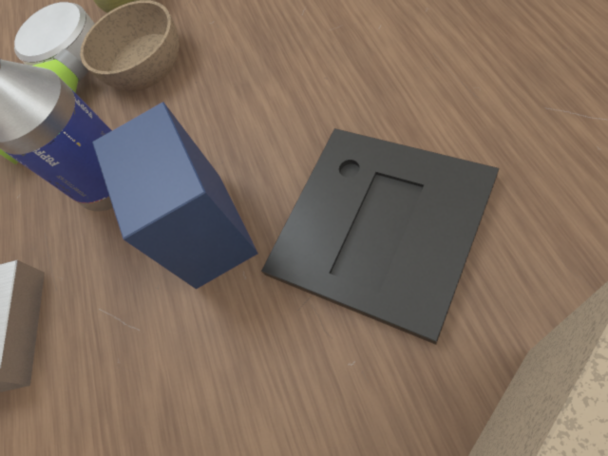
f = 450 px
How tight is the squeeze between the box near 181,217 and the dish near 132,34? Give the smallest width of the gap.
131 mm.
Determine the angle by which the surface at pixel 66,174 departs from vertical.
0°.
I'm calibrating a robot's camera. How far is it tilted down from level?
61°.
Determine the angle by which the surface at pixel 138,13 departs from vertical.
7°.
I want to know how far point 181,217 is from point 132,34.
311 mm.
